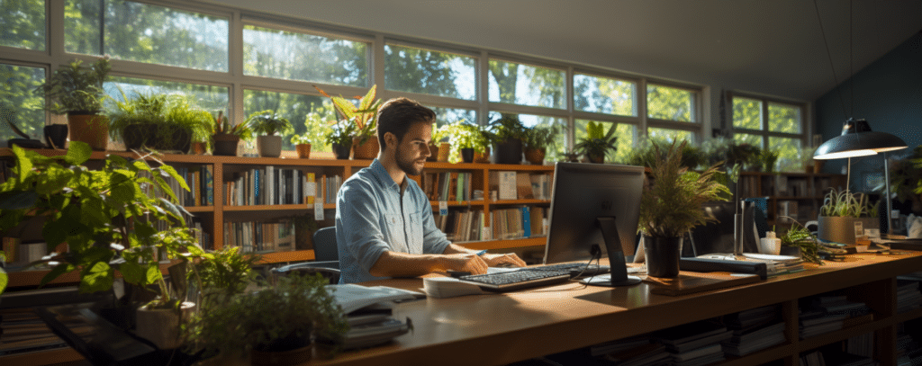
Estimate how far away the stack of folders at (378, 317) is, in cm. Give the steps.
Endpoints: (330, 294), (423, 294)
Real span ≈ 17.9 cm
Span in pixels = 423 - 330 = 93 px
Focal length ≈ 550 px
Distance = focal length · real span / span in pixels = 550 · 17.9 / 93 = 105.9 cm
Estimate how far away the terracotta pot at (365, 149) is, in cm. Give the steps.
Endpoints: (352, 147), (379, 147)
Real span ≈ 18.5 cm
Span in pixels = 379 - 352 = 27 px
Distance = focal length · real span / span in pixels = 550 · 18.5 / 27 = 376.9 cm
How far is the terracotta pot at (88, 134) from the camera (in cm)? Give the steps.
Endpoints: (69, 132), (108, 132)
Real span ≈ 21.0 cm
Span in pixels = 108 - 69 = 39 px
Distance = focal length · real span / span in pixels = 550 · 21.0 / 39 = 296.2 cm
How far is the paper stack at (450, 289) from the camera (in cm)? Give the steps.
Endpoints: (423, 290), (483, 291)
Real span ≈ 16.8 cm
Span in pixels = √((483 - 423)² + (291 - 290)²) = 60 px
Distance = focal length · real span / span in pixels = 550 · 16.8 / 60 = 154.0 cm
